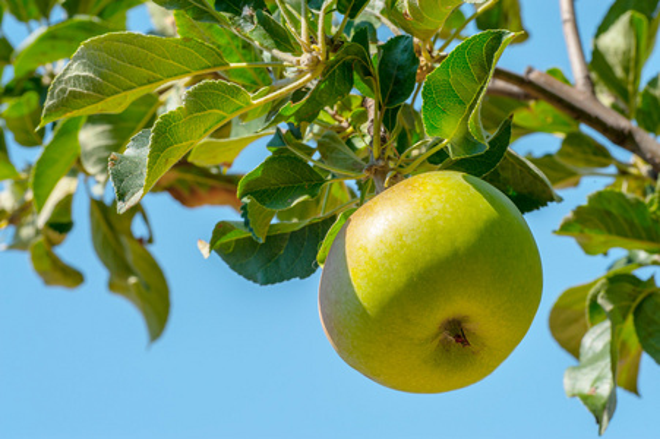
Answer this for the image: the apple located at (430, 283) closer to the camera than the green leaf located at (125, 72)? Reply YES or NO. YES.
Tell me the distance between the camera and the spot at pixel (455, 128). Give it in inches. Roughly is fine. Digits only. 16
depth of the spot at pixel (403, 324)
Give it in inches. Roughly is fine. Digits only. 15
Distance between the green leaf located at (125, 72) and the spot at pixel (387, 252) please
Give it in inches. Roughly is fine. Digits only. 5
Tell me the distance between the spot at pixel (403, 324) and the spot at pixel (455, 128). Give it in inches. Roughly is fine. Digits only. 3
